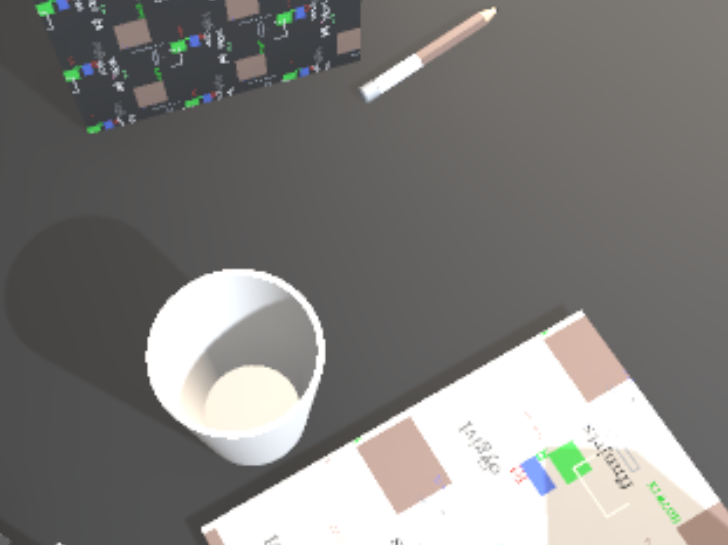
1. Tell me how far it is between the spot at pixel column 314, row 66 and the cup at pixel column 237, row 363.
0.191 m
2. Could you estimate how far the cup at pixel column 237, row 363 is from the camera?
0.631 m
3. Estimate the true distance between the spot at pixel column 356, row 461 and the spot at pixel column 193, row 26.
0.247 m
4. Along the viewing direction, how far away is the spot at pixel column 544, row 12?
0.730 m
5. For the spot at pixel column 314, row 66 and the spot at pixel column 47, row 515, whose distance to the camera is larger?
the spot at pixel column 314, row 66
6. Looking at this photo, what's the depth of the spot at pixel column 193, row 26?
0.634 m
